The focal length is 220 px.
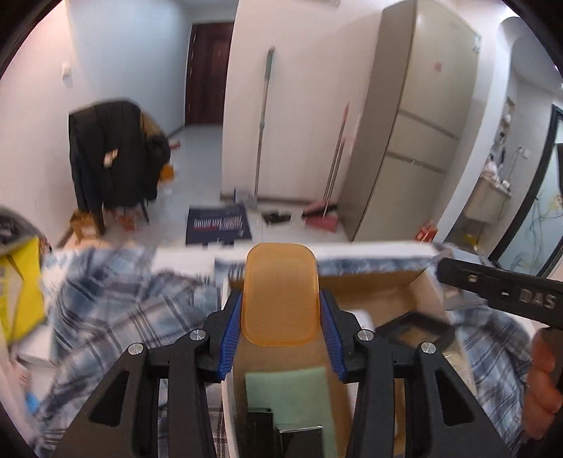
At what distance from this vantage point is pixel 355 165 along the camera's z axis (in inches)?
55.43

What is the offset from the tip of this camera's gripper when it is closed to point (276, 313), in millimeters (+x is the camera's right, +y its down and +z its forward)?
(-2, 3, -27)

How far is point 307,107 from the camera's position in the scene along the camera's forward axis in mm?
1250

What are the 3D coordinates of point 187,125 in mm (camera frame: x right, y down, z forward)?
(-1812, -2160, 3471)

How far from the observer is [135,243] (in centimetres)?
120.2

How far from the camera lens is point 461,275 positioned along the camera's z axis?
0.103 m

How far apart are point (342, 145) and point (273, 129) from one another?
0.473 m

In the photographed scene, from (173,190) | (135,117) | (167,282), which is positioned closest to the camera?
(167,282)

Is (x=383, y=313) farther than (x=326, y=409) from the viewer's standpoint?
Yes

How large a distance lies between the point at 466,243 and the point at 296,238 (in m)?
2.168

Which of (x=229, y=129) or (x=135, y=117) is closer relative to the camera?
(x=135, y=117)

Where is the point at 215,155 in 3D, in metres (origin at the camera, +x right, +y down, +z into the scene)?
(-0.799, -0.999, 2.427)

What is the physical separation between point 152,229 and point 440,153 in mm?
1952

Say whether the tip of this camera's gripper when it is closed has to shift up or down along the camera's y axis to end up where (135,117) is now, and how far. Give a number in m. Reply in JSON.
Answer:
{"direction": "up", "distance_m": 0.679}

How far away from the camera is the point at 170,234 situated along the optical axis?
1.317 meters

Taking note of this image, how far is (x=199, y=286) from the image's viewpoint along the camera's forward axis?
21.5 cm

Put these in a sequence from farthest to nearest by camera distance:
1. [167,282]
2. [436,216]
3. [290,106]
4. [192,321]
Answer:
1. [436,216]
2. [290,106]
3. [167,282]
4. [192,321]

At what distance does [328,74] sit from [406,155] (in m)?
0.731

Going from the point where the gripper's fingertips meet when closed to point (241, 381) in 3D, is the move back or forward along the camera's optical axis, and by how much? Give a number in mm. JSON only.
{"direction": "forward", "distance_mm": 22}

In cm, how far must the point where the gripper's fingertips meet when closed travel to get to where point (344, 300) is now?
12.1

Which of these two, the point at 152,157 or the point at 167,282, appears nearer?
the point at 167,282

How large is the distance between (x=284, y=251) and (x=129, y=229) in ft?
5.250

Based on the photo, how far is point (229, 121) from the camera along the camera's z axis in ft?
4.207

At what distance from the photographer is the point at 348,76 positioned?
3.606ft

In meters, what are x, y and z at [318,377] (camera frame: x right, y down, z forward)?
(0.032, 0.120, 0.157)

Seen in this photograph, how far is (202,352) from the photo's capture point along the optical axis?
2.64 inches

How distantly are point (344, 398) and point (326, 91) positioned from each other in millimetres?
1533
